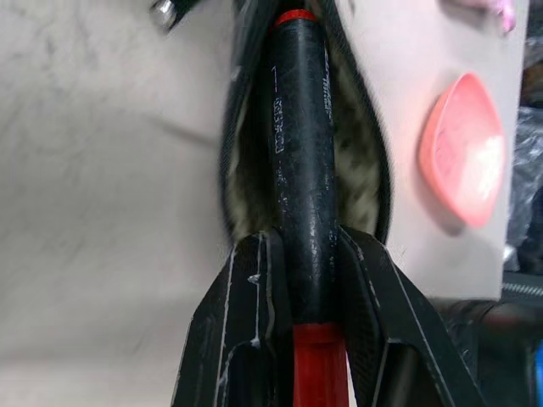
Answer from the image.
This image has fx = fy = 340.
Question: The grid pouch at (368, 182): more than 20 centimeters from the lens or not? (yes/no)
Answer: no

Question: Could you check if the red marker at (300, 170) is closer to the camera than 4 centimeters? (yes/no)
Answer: no

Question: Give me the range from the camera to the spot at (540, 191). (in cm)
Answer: 67.8 centimeters

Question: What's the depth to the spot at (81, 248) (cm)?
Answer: 16.1 centimeters

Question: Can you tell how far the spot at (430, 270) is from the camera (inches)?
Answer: 13.6 inches

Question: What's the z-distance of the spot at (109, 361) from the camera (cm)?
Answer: 16.9 centimeters

